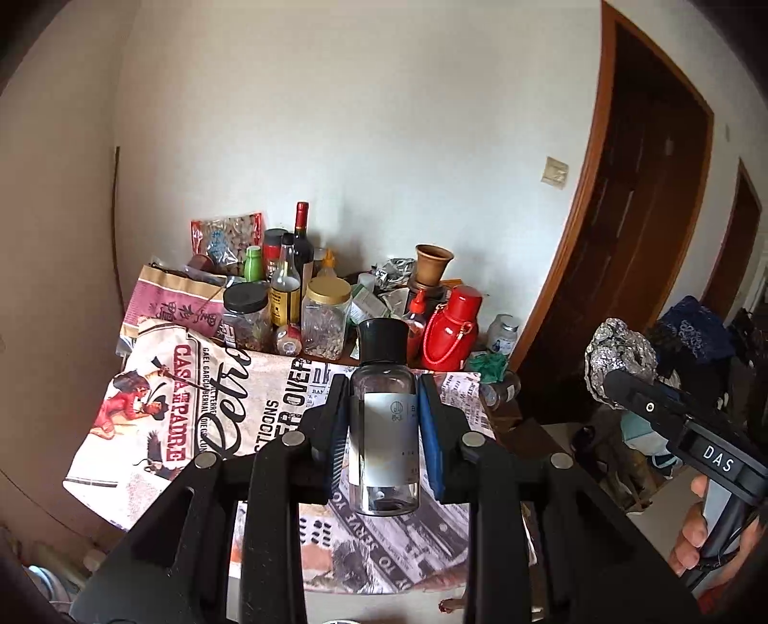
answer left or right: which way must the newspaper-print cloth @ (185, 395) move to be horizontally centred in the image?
right
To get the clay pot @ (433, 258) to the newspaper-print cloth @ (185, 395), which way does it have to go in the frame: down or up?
down
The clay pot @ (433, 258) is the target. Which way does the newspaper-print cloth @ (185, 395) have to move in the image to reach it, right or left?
right
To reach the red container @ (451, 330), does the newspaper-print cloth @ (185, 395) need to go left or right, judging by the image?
right
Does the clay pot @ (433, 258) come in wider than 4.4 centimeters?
yes
